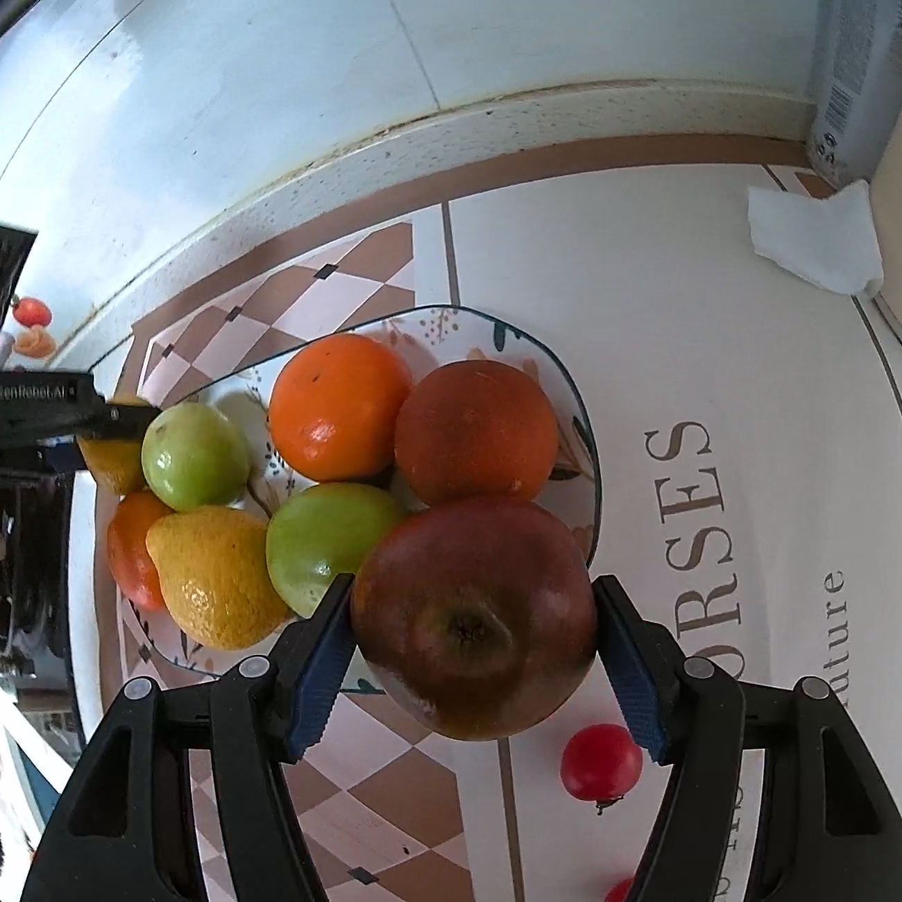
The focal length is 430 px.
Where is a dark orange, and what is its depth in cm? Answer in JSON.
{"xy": [475, 427], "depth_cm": 12.4}
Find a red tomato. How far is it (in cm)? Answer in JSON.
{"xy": [602, 759], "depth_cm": 12.1}
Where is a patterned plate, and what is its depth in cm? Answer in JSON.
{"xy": [429, 336], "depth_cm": 18.2}
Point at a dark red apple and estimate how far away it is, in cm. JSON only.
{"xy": [471, 608], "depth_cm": 8.0}
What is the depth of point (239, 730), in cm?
5.2
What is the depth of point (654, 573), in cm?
15.4
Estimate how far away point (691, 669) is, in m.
0.07
